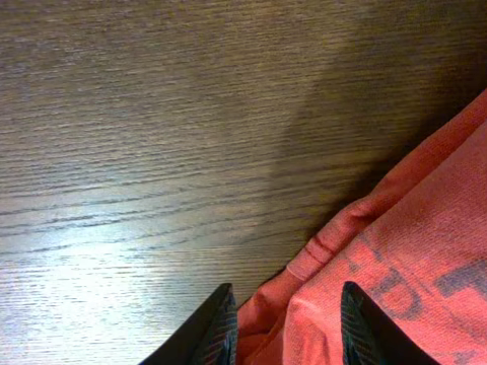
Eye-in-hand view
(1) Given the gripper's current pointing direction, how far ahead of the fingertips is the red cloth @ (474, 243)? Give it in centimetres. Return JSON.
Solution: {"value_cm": 2.0}
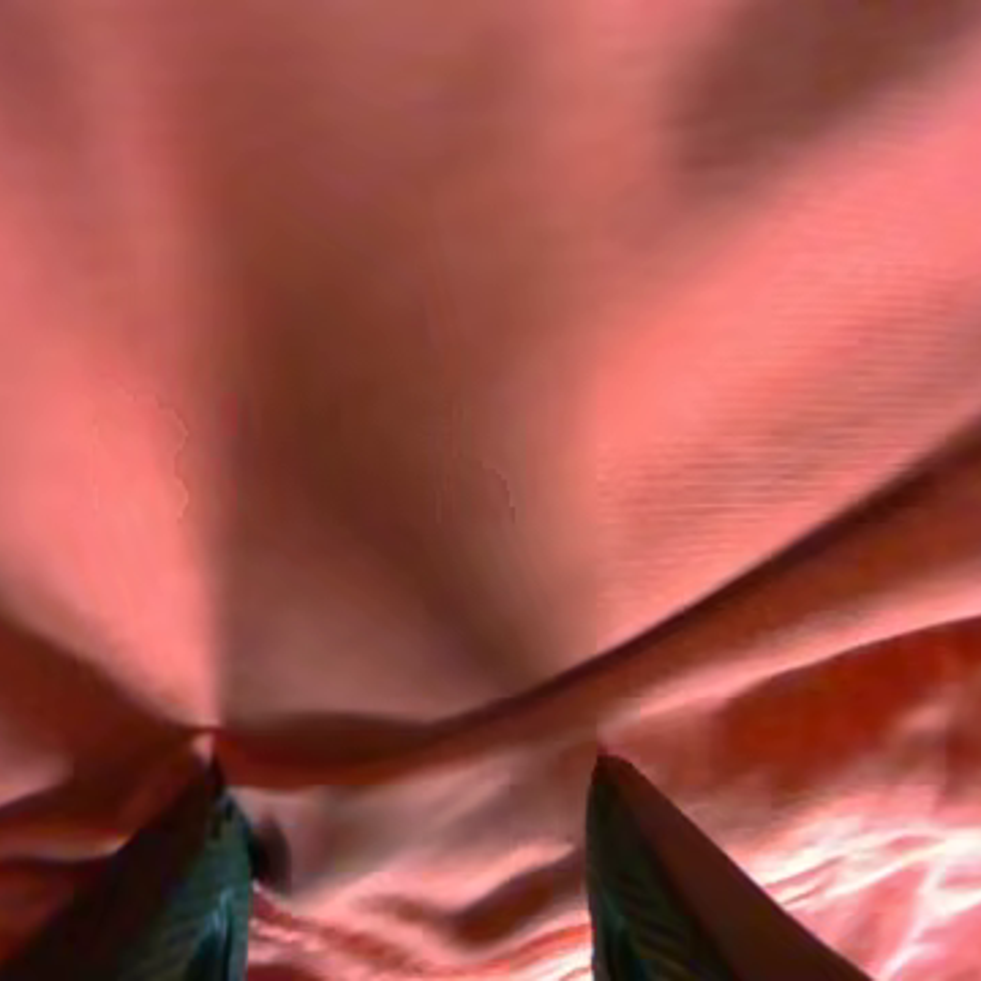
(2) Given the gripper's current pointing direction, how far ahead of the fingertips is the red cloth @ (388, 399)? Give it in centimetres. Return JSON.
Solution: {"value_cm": 1.5}
